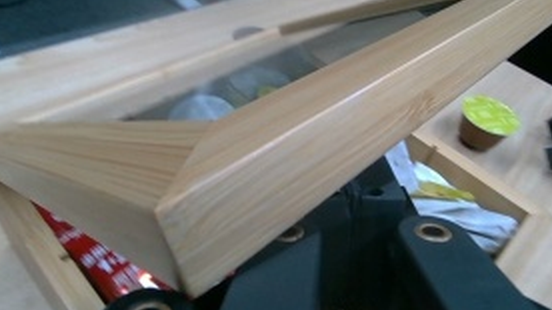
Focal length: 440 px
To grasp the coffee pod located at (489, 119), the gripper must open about 5.3 cm.
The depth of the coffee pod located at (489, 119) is 38.4 cm.
